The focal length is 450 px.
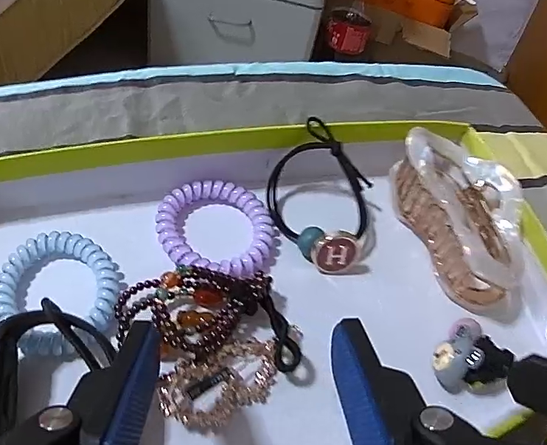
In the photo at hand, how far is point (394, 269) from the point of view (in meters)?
0.207

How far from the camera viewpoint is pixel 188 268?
0.559 ft

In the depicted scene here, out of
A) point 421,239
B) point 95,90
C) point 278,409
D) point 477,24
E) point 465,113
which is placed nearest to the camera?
point 278,409

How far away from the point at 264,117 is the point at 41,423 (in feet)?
0.703

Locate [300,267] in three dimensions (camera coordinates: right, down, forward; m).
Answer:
(0.012, 0.020, 0.198)

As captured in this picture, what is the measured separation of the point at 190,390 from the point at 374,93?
226mm

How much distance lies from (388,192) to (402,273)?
0.049 metres

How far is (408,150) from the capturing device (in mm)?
208

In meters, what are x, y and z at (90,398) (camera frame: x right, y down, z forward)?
(-0.037, 0.037, 0.083)

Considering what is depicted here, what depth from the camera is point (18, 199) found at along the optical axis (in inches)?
7.05

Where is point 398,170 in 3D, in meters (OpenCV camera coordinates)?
(0.065, -0.027, 0.230)

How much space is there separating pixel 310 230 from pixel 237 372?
0.069m

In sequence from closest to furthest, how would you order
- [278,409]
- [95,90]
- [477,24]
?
1. [278,409]
2. [95,90]
3. [477,24]

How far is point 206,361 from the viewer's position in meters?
0.160

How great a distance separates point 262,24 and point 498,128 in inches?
28.62

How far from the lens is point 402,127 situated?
0.228 meters

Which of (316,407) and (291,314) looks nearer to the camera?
(316,407)

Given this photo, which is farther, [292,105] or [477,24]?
[477,24]

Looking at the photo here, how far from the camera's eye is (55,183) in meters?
0.182

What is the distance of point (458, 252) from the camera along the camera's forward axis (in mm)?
187

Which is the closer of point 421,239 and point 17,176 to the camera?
point 17,176

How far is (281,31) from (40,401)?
0.918 metres

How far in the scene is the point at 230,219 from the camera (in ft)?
0.675
